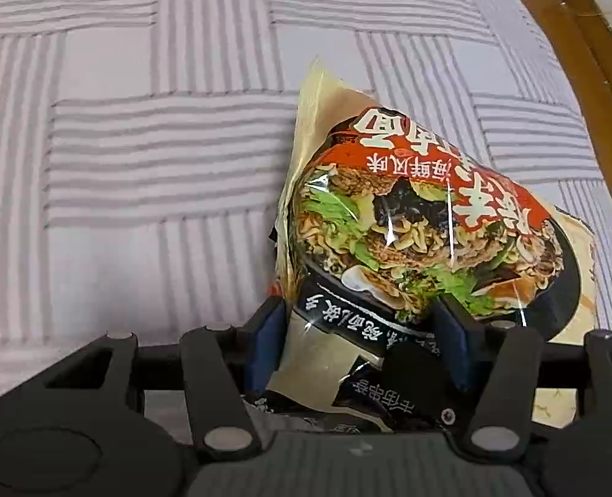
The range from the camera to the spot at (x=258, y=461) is 6 centimetres.
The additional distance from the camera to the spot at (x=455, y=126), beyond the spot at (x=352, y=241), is 14 centimetres.
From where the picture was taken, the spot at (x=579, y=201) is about 31 centimetres away.
